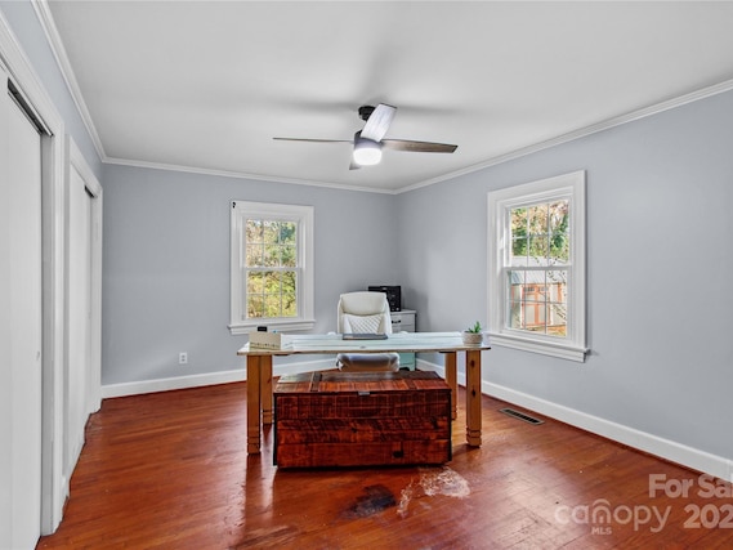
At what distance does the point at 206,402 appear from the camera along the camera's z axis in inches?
159

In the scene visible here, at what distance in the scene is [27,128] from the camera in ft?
5.83

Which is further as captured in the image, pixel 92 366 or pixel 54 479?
pixel 92 366

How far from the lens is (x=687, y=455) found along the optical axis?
8.82 feet

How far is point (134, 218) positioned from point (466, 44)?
365 centimetres

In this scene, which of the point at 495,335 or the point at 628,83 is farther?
the point at 495,335

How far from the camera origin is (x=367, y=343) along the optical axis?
10.3 ft

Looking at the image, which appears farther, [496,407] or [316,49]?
[496,407]

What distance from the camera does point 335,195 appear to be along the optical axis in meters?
5.33

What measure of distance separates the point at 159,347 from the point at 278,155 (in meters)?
2.36

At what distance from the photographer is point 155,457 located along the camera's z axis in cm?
287

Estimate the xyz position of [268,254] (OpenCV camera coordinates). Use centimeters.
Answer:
(-117, -25, 497)

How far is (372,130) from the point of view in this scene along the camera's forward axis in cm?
260

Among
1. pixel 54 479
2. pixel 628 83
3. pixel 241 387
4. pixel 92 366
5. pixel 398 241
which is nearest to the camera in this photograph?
pixel 54 479

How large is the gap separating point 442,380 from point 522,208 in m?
1.97

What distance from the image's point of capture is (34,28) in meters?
1.74

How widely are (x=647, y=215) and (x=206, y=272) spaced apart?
13.6ft

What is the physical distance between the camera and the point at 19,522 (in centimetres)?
171

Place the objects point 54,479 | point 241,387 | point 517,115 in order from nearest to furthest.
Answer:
point 54,479 → point 517,115 → point 241,387

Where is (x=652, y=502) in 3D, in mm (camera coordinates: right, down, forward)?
(1597, 1272, 2305)

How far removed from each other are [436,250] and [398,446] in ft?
9.10

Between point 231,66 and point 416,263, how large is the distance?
3487mm

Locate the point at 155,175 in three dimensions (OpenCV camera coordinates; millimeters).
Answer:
(-2202, -1035, 4354)
